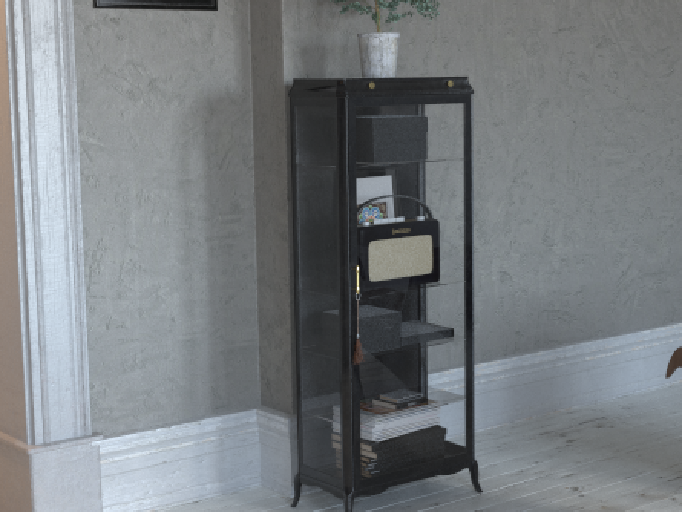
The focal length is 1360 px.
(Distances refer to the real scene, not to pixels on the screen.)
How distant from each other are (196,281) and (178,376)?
33cm

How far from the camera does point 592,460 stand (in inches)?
202

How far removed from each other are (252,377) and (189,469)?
0.40m

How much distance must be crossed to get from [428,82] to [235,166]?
769 mm

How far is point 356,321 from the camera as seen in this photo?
439 cm

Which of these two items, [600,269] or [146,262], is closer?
[146,262]

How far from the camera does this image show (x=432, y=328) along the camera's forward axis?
460 cm

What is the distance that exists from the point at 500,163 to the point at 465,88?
102 centimetres

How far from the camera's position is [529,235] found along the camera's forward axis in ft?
18.7

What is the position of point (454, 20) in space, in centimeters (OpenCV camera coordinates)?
(45, -93, 533)

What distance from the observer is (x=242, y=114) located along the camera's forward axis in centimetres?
479

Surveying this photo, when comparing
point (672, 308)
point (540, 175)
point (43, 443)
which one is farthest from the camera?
point (672, 308)

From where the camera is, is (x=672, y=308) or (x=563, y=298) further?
(x=672, y=308)

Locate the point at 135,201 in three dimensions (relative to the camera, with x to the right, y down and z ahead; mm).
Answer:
(-682, -181, 4567)

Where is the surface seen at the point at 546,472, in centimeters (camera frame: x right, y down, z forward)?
(76, 81, 501)

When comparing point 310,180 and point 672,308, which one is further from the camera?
point 672,308

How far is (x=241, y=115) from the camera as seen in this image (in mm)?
4782

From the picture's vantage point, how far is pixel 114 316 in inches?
180

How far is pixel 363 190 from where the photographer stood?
435cm

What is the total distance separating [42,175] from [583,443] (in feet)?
7.83

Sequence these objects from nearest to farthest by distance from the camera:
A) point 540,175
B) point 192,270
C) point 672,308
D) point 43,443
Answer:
point 43,443, point 192,270, point 540,175, point 672,308

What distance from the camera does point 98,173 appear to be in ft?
14.7

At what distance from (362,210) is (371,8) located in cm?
69
